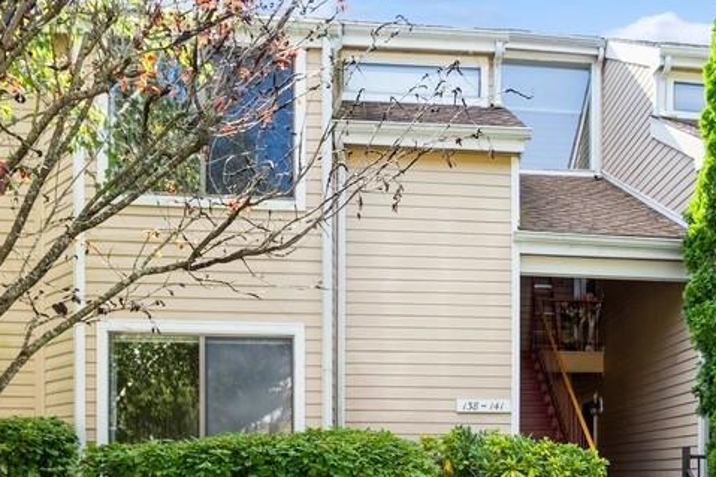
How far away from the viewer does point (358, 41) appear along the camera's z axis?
448 inches

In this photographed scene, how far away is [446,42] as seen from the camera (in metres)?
11.9

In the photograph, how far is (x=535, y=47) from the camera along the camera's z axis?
13404 mm

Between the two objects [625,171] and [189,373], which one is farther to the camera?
[625,171]

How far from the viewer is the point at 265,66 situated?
5221 mm

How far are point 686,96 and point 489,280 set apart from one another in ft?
14.4

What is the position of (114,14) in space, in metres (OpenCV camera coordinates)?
(-1.10, -1.02, 4.92)

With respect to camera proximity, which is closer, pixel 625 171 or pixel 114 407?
pixel 114 407

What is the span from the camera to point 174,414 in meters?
9.32

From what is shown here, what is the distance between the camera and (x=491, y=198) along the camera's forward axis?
10.1 metres

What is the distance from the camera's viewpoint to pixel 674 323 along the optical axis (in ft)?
35.3

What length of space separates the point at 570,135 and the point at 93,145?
8.29 m

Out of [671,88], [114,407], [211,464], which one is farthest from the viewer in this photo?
[671,88]

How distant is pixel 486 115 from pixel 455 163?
119 centimetres

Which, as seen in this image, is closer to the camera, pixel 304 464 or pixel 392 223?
pixel 304 464

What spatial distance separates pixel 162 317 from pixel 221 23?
4.69 metres

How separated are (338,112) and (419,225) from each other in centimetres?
439

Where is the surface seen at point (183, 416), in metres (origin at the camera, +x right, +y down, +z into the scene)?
(-1.59, 1.63, 9.32)

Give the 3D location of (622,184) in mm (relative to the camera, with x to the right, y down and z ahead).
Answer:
(3349, -685, 12684)

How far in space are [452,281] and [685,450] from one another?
2.76 m

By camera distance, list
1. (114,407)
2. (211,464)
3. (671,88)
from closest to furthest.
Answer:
(211,464), (114,407), (671,88)

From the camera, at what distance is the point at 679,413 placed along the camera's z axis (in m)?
10.5

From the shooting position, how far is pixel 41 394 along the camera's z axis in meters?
10.1
